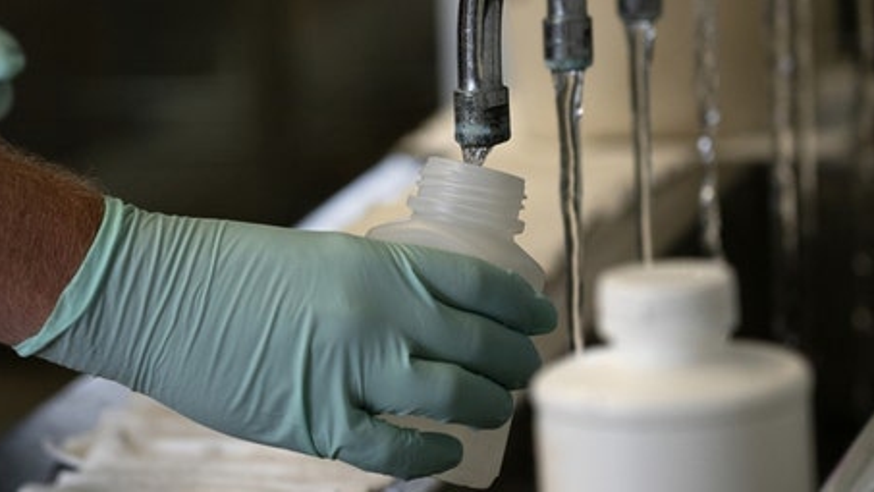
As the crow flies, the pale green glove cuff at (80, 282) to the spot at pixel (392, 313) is 0.15 metres.
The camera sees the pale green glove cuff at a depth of 1.30 metres.
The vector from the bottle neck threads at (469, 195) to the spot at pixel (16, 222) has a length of 0.22 metres.
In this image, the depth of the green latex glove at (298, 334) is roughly 1.28 metres.
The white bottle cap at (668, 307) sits 0.94 metres from the camera.
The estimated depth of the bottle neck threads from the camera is 1.22 metres.
